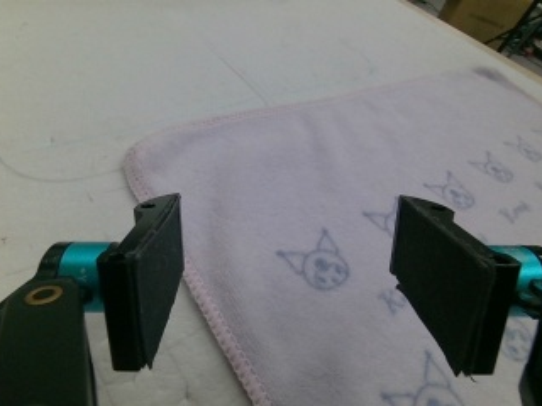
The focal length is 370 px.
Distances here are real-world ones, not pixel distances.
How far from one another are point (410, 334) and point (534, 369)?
73 mm

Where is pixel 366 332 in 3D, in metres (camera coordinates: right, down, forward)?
(0.034, 0.046, 0.134)

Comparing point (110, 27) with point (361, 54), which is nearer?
point (110, 27)

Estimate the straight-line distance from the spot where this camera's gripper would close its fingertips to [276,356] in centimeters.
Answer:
4.5

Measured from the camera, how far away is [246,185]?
6.71 inches

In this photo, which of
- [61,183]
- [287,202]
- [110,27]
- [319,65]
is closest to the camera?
[61,183]

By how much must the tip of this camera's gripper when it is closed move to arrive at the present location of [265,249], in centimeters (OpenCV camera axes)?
(-0.7, 1.2, 3.5)

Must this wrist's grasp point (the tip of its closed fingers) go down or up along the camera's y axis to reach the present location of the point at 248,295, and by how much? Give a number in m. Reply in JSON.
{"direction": "down", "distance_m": 0.027}

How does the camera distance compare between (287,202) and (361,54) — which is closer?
(287,202)

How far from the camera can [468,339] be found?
0.071m

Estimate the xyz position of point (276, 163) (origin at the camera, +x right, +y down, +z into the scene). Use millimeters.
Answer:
(3, -20, 187)

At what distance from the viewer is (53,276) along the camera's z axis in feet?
0.227

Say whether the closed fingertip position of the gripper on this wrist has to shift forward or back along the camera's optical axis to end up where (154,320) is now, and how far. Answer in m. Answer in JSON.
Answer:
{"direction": "back", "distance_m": 0.040}

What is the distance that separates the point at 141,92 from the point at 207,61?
0.061 meters

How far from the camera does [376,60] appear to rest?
324 mm

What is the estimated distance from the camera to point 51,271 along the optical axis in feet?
0.230

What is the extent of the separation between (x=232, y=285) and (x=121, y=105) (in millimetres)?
115

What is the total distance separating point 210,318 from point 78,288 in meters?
0.066

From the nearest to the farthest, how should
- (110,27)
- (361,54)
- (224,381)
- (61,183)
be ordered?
(224,381)
(61,183)
(110,27)
(361,54)

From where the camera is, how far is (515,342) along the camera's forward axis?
0.149 metres

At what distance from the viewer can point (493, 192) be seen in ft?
0.742

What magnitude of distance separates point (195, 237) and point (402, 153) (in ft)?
0.474

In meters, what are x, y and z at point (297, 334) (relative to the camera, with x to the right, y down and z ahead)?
(0.009, 0.045, 0.127)

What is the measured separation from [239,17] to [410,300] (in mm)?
286

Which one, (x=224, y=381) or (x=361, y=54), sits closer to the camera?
(x=224, y=381)

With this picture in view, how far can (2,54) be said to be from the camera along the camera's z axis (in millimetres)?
188

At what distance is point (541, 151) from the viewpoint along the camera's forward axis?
0.291 metres
